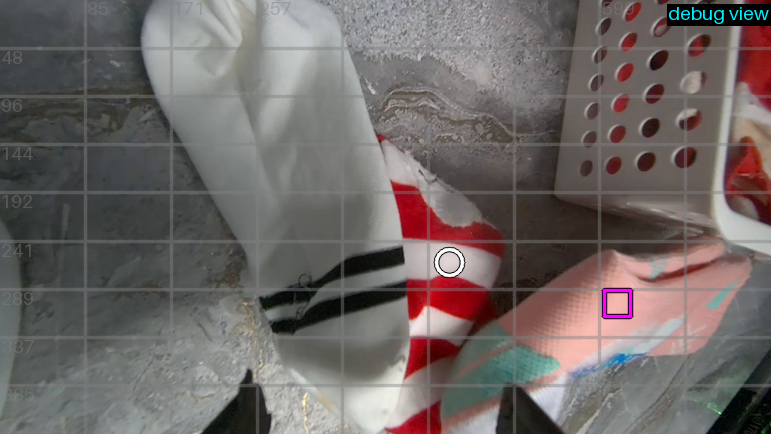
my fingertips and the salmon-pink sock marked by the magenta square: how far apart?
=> From the end effector fingertips to the salmon-pink sock marked by the magenta square it is 79 millimetres.
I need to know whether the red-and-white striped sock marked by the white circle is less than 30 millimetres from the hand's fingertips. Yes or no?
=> no
